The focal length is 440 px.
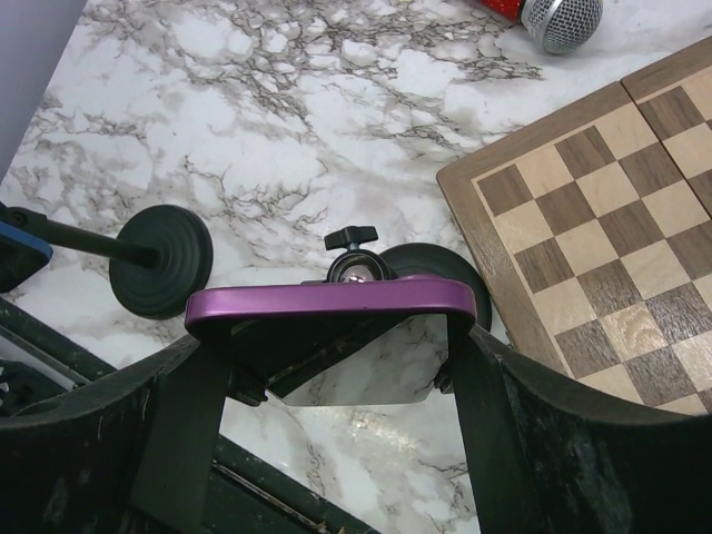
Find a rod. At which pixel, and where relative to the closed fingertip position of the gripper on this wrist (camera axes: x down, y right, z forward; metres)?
[100,244], offset (-0.040, -0.204, 0.204)

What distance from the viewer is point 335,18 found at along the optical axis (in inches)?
16.50

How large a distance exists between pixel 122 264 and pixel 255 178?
0.153m

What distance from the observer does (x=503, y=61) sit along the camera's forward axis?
0.361 m

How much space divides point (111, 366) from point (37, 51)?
1.385 feet

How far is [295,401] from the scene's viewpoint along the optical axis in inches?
7.13

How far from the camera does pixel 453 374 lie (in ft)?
0.454

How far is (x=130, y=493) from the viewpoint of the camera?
8.3 centimetres

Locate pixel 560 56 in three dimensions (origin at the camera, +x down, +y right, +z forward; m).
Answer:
(-0.172, 0.162, 0.348)

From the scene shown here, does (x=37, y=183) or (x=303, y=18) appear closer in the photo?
(x=303, y=18)

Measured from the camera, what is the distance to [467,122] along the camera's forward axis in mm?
361

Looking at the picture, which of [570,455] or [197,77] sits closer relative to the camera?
[570,455]

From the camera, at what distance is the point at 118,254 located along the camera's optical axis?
37.4cm

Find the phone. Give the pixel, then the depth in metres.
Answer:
(328,297), 0.104 metres

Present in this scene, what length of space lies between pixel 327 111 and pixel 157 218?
19.2cm

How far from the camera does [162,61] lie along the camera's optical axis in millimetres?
477

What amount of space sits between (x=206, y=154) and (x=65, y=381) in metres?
0.272

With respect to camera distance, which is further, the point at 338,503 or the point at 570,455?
the point at 338,503

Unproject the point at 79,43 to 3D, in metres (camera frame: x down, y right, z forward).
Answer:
(-0.274, -0.339, 0.524)
